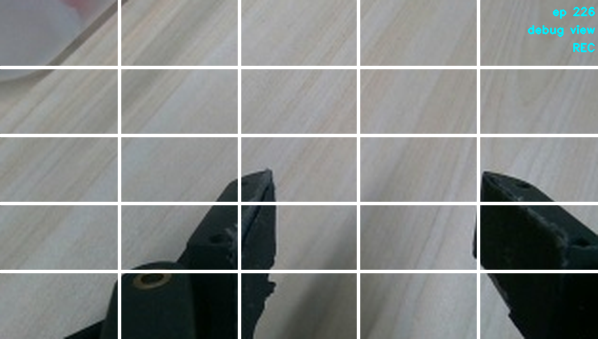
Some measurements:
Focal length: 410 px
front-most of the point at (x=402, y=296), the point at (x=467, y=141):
point at (x=402, y=296)
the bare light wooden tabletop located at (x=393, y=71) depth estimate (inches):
6.6
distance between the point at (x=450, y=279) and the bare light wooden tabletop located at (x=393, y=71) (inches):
3.4
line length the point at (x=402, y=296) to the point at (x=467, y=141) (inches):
2.7
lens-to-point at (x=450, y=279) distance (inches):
5.4
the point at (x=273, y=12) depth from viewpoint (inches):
6.8
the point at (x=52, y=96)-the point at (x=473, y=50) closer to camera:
point at (x=52, y=96)
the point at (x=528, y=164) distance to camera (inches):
6.2
